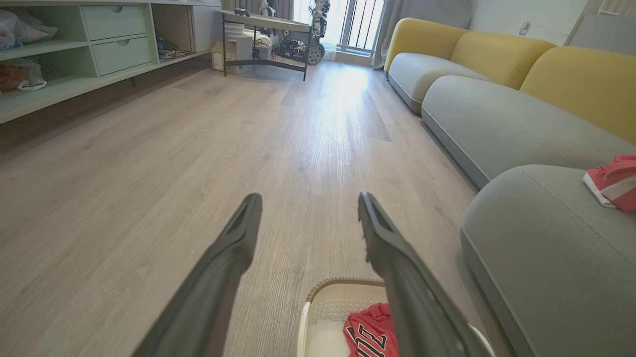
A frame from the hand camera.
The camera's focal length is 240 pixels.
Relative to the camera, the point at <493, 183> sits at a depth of 61.5 cm.
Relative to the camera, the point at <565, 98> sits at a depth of 127.2 cm.
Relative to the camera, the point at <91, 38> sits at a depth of 102.5 cm.
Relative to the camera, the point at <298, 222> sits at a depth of 77.5 cm.
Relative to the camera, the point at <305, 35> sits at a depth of 311.6 cm.
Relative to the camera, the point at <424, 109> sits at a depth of 168.0 cm.
